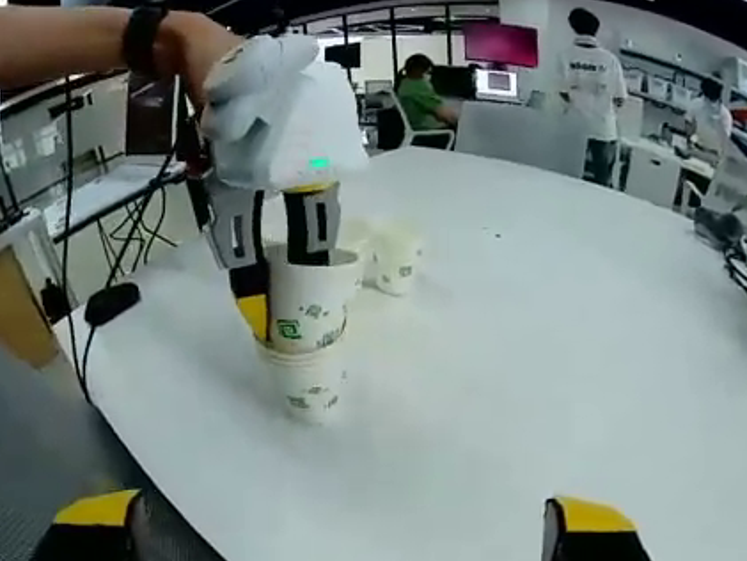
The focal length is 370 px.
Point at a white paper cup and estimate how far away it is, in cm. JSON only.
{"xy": [311, 295], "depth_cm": 24.9}
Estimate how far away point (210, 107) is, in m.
0.132
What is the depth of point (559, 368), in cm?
34.7
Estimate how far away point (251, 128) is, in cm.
14.8
